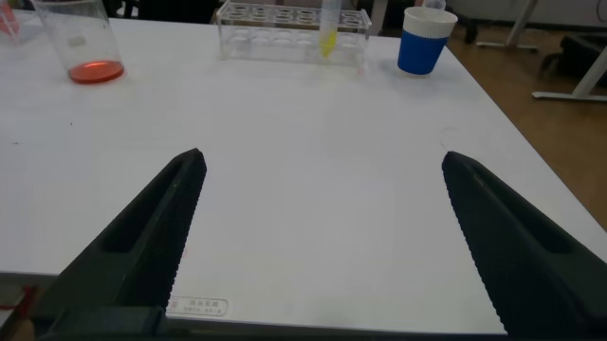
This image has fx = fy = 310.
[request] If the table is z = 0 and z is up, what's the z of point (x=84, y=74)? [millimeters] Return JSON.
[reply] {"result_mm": 17}
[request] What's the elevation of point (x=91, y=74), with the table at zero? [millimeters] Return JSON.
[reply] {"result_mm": 16}
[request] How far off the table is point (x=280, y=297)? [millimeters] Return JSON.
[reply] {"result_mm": 0}
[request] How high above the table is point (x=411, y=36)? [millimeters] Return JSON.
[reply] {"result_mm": 61}
